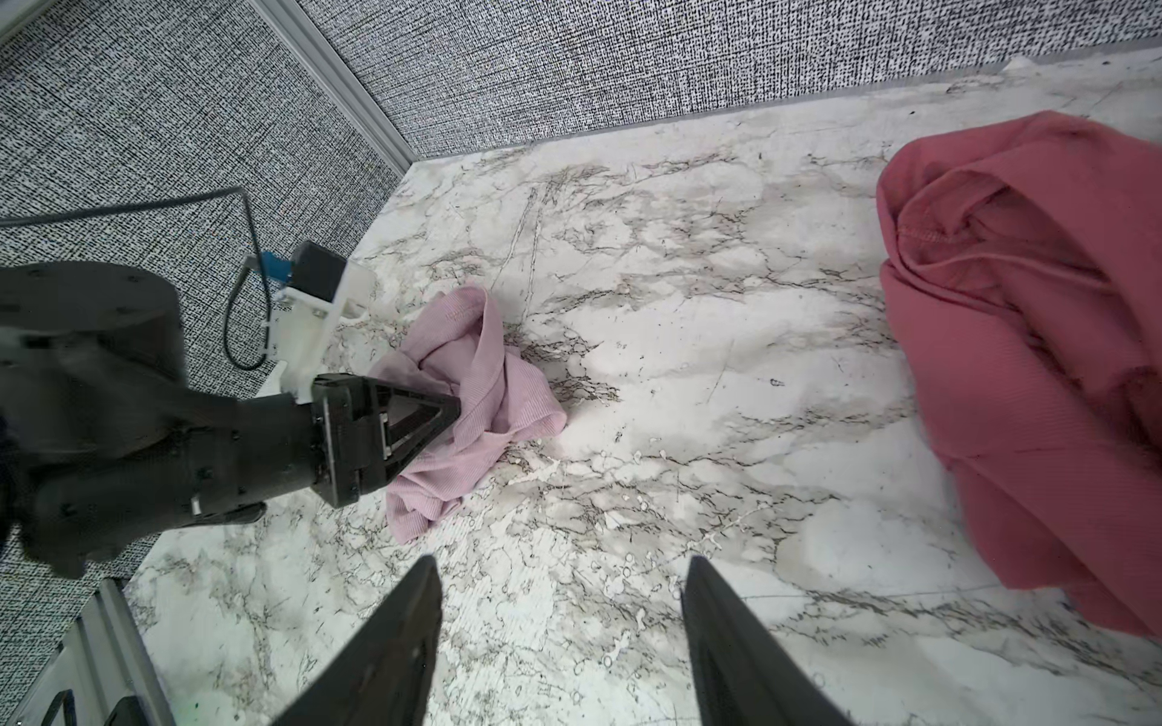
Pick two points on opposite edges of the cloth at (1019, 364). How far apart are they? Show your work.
True size ≈ 21.1 cm
Edge pixels: (1019, 119), (1019, 588)
Apparent size = 588 - 119 = 469 px
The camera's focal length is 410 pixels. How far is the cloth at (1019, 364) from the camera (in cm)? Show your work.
Distance = focal length · true size / apparent size = 410 · 21.1 / 469 = 18.4 cm
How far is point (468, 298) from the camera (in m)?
0.362
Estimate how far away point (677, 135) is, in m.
0.449
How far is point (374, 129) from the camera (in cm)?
73.0
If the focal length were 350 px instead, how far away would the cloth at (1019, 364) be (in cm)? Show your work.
Distance = focal length · true size / apparent size = 350 · 21.1 / 469 = 15.7 cm
